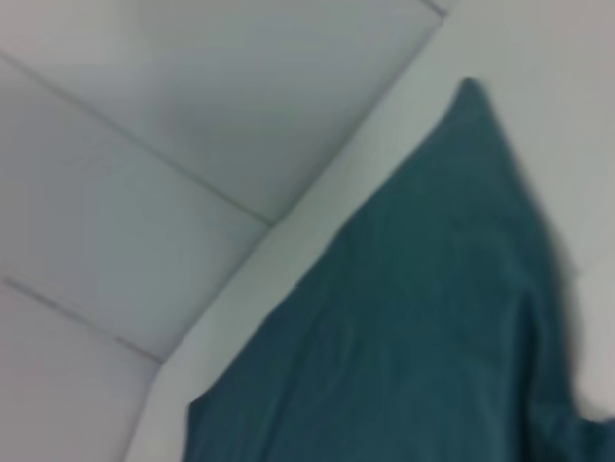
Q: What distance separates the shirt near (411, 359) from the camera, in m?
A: 0.489m
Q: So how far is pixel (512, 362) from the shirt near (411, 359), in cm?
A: 11.2cm
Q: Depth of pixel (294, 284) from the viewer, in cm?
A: 84.1cm
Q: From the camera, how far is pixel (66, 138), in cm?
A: 104.2cm
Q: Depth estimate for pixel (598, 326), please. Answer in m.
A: 0.351m
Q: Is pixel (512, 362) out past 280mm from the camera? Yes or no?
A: Yes
